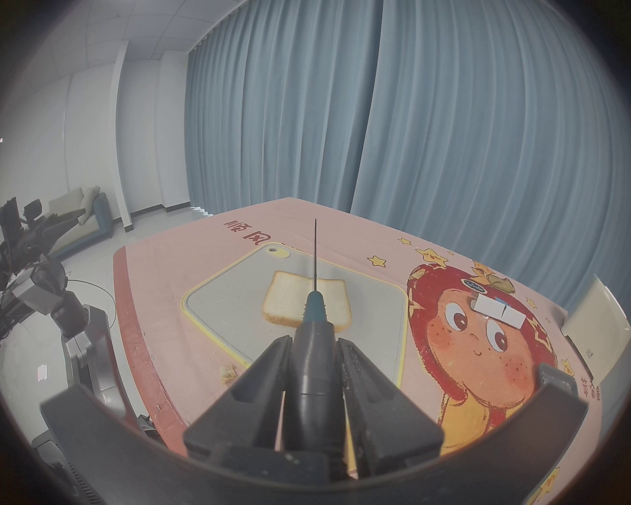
The camera sees the point at <385, 203> at a depth of 90.9 cm.
The distance between the camera and the point at <176, 330> comes out to 14.1 cm.
The distance between the lens and the point at <374, 266> is 29.2 cm.
The range offset of the point at <205, 180> beyond the point at <276, 287> is 180.8 cm.
In this image, the depth of the point at <344, 164> is roughly 91.8 cm.
From where the picture was taken, the point at <162, 277> is about 20.0 cm away.
Taking depth into account, the point at <276, 287> and the point at <385, 203> are 89.6 cm apart.
